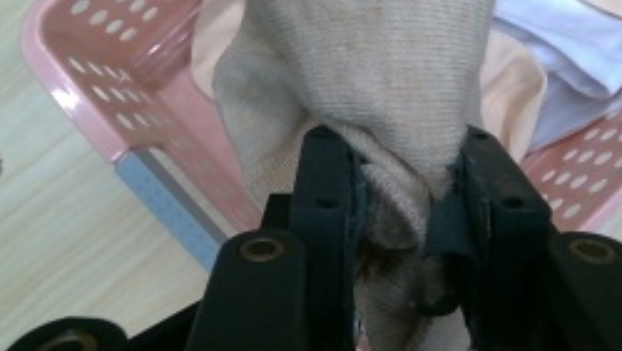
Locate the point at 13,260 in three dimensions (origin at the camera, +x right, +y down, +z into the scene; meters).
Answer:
(-0.160, 0.045, 0.305)

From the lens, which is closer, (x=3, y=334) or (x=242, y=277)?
(x=242, y=277)

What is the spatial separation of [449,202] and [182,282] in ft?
0.771

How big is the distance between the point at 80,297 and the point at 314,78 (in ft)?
0.844

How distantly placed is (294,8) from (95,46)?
187 millimetres

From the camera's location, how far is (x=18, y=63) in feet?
0.982

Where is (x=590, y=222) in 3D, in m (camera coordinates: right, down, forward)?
(0.108, 0.018, 0.202)

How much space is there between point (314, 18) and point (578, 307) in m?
0.062

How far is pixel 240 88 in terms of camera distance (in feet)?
0.423

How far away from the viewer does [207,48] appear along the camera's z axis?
280mm

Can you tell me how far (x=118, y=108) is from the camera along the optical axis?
0.228 metres

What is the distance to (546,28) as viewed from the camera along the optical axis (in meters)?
0.247

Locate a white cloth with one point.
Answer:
(590, 48)

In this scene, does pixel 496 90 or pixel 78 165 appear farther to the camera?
pixel 78 165

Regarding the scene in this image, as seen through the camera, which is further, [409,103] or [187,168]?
[187,168]

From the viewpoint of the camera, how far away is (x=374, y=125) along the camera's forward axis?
9.4cm

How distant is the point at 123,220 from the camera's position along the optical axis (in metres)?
0.301

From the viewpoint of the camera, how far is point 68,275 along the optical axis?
0.304 m

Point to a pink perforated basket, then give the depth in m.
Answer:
(88, 65), 0.233 m

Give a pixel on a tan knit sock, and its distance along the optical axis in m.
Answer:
(357, 53), 0.092 m
